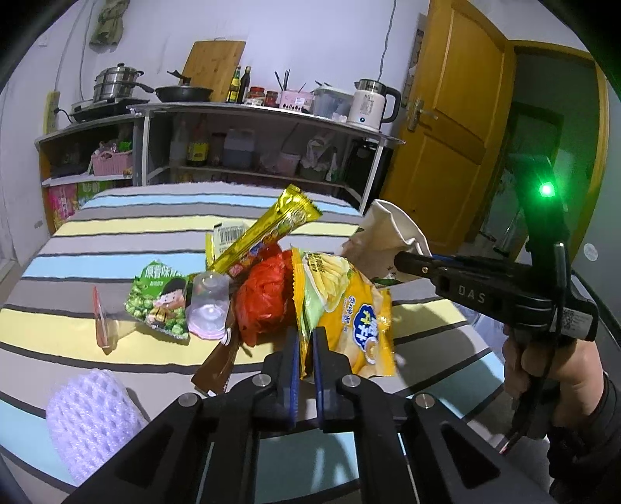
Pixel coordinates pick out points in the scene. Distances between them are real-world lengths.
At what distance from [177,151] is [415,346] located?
50.27 inches

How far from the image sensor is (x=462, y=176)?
112.9cm

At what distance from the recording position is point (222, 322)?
0.172 m

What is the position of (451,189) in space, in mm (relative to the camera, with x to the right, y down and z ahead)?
(855, -486, 1174)

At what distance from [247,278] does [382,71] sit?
155.0cm

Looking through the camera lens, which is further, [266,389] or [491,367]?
[491,367]

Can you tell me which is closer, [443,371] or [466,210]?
[443,371]

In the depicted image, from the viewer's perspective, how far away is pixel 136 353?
0.460 feet

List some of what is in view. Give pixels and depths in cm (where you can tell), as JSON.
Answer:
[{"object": "red bag", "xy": [264, 298], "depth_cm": 15.7}, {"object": "white foam net", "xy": [91, 418]}, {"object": "yellow chip bag", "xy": [349, 310], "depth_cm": 15.3}, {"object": "clear plastic cup", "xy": [207, 306]}, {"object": "brown wrapper", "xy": [217, 365], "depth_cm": 14.2}, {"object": "table", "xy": [128, 216], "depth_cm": 29.1}]

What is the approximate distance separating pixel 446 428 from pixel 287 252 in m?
0.160

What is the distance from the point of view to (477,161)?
1.079 m

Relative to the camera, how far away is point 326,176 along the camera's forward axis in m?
1.225

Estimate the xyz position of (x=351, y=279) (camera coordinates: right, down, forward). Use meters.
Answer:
(0.031, 0.006, 0.168)

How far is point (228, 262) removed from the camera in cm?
18.3

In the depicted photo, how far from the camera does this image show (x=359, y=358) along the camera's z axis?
0.465ft

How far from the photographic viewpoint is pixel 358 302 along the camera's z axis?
0.162 meters

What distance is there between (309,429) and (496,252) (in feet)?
11.837

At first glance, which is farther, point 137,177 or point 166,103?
point 137,177
